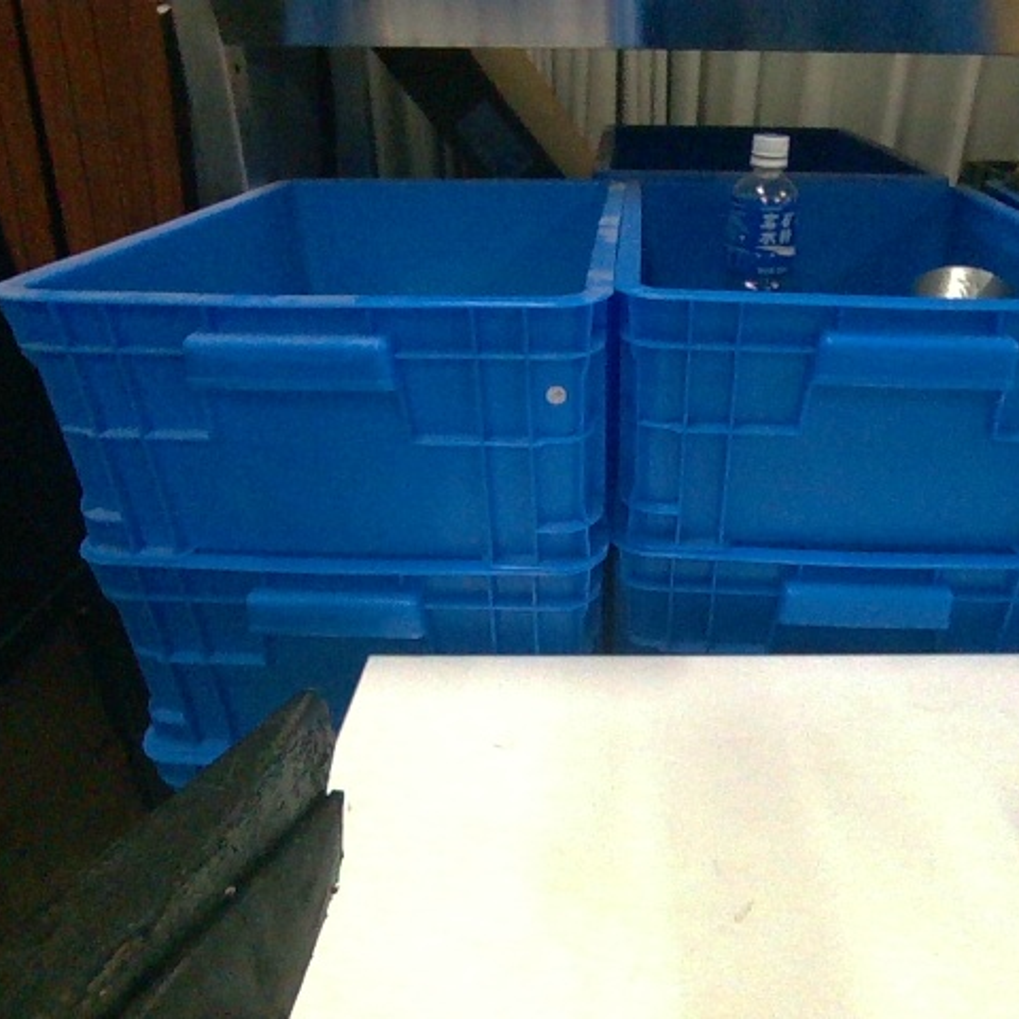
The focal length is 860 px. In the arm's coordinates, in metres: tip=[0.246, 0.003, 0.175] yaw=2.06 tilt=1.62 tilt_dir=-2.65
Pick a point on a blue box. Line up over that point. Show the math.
Blue box: pixel (351, 370)
Spot straight below the gripper: below the picture
Gap right in the picture ≈ -0.136 m
Gap up in the picture ≈ 0.328 m
Picture right, in the arm's axes = (cos(yaw), sin(yaw)) = (cos(2.06), sin(2.06)) = (-0.470, 0.883)
Picture up, in the arm's axes = (-sin(yaw), cos(yaw)) = (-0.883, -0.470)
Move = gap right · picture right + gap up · picture up = -0.136 · (-0.470, 0.883) + 0.328 · (-0.883, -0.470) = (-0.226, -0.274) m
Target = tip + move = (0.246, 0.003) + (-0.226, -0.274) = (0.020, -0.271) m
Length of the move = √((-0.226)² + (-0.274)²) = 0.355 m
Lined up to begin with (within 0.02 m)? 0.355 ≥ 0.02, so no
